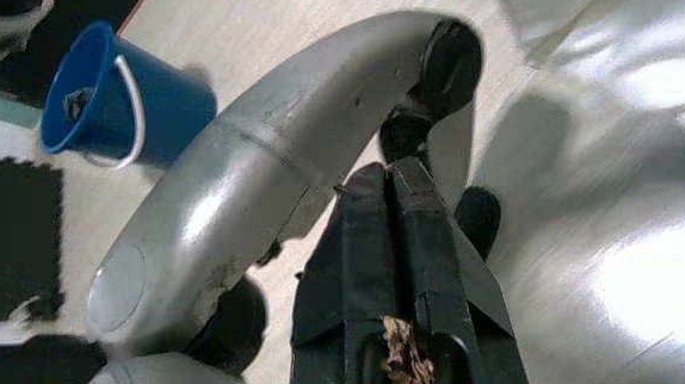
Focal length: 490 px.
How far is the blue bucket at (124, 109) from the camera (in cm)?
91.9
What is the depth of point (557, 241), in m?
0.61
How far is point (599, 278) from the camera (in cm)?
57.0
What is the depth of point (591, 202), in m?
0.59
